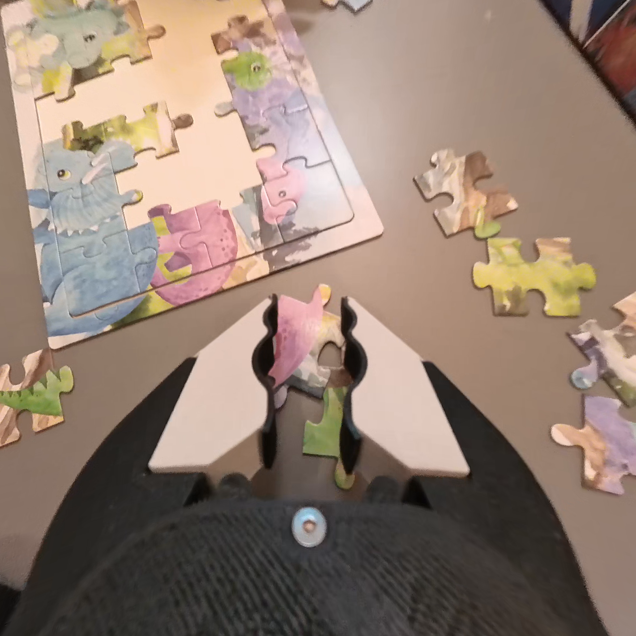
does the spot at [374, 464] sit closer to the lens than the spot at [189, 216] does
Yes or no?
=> yes
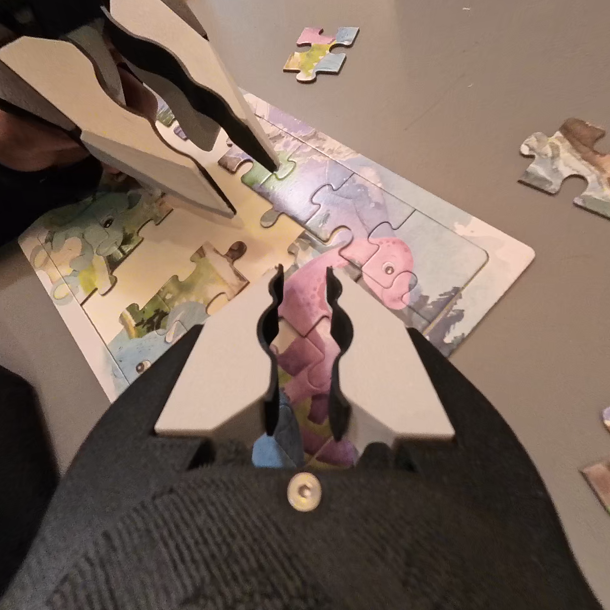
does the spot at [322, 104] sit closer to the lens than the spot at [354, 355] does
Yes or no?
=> no
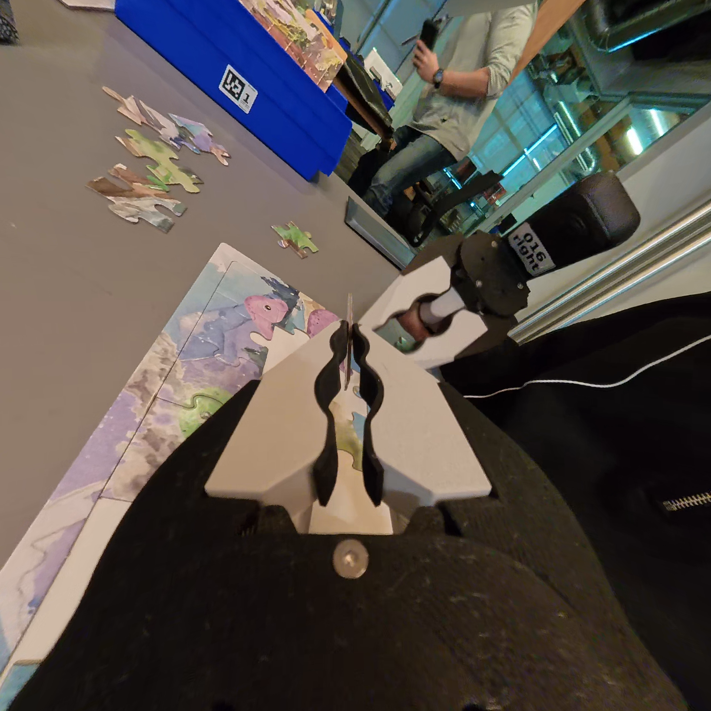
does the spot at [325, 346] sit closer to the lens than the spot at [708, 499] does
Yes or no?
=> yes
